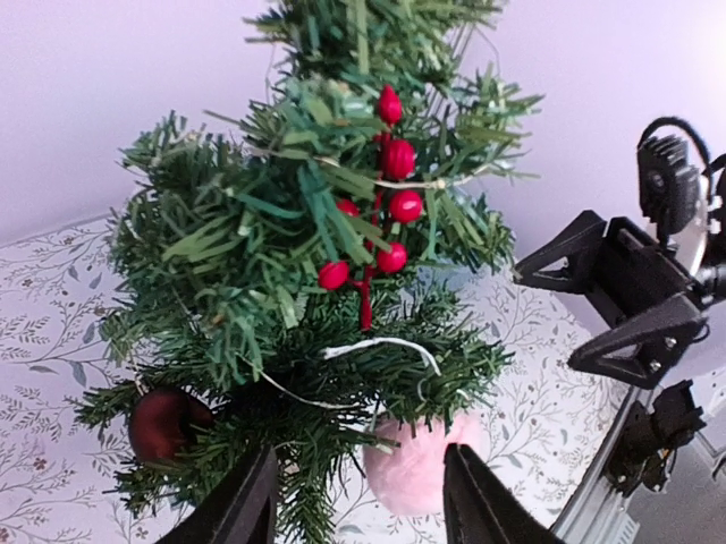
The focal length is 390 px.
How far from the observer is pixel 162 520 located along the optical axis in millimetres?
276

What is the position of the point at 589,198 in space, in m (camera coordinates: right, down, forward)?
(0.447, -0.133, 0.654)

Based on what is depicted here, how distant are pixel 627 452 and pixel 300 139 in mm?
654

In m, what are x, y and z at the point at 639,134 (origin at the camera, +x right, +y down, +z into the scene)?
(0.501, -0.238, 0.540)

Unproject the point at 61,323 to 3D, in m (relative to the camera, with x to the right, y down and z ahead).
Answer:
(-0.362, 0.069, 0.371)

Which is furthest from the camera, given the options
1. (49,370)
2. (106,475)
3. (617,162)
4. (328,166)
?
(617,162)

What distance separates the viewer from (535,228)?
765 millimetres

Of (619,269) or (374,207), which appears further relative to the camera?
(619,269)

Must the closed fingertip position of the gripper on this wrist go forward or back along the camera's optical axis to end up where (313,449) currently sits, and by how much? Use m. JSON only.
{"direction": "forward", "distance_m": 0.056}

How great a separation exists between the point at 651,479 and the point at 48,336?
2.932 ft

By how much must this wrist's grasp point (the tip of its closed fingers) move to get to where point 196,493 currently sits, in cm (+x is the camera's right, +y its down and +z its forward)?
(-7.1, 4.7, 4.5)

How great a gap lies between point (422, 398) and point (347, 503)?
28.1 centimetres

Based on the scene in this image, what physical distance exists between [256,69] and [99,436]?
54.2cm

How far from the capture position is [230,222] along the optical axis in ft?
0.294

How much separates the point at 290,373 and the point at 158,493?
111 millimetres

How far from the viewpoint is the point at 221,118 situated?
54.5cm

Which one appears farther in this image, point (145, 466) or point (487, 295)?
point (487, 295)

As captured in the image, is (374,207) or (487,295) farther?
(487,295)

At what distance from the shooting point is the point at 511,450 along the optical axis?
438 mm

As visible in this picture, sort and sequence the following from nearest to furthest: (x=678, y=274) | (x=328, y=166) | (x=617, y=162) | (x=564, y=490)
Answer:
(x=328, y=166) < (x=678, y=274) < (x=564, y=490) < (x=617, y=162)

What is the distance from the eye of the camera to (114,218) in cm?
51.2

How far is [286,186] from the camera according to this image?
0.285ft

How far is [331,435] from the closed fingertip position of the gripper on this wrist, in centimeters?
5.9

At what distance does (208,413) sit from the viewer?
17.4 cm

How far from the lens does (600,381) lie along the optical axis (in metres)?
0.574

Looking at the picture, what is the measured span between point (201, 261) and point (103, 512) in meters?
0.348

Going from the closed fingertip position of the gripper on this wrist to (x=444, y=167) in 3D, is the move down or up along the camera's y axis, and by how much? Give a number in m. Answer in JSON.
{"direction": "up", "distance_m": 0.079}
